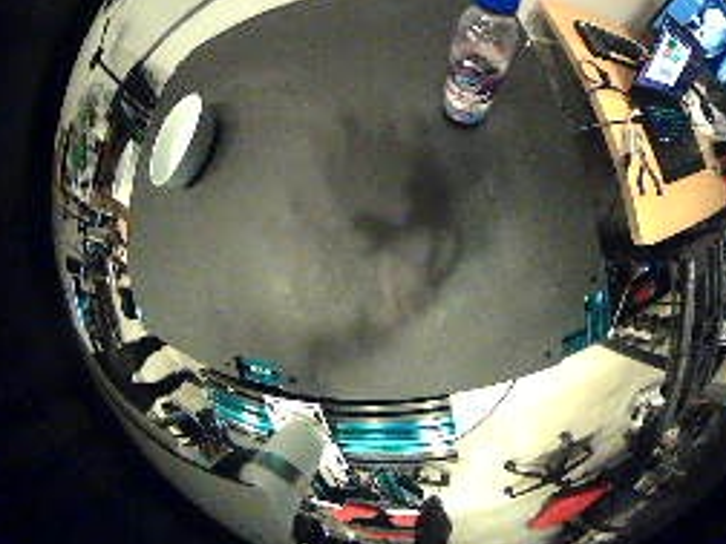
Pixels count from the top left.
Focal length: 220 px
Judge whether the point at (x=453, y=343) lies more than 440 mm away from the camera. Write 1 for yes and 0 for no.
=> 0
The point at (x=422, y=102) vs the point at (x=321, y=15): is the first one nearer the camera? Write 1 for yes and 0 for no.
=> 1
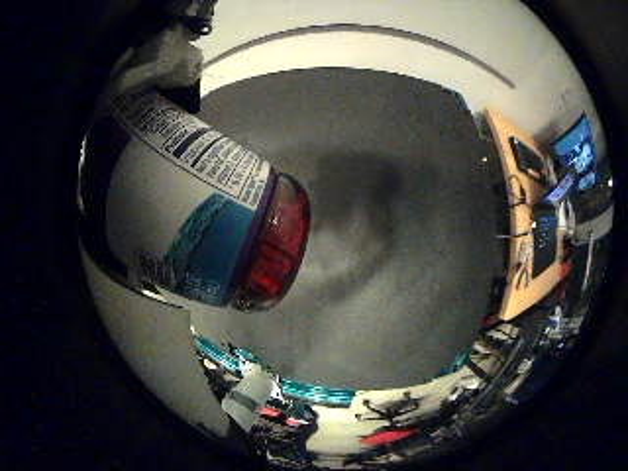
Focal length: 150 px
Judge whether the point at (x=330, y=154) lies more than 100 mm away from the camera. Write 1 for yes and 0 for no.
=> 1
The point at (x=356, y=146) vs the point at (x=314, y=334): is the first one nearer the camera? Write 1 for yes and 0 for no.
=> 0
